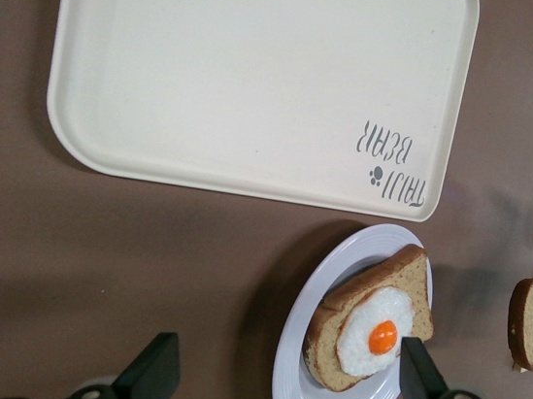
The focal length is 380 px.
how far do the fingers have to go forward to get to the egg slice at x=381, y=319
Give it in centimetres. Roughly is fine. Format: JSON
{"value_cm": 17}
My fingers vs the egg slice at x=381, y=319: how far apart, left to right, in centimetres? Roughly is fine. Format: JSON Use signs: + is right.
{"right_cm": 7}
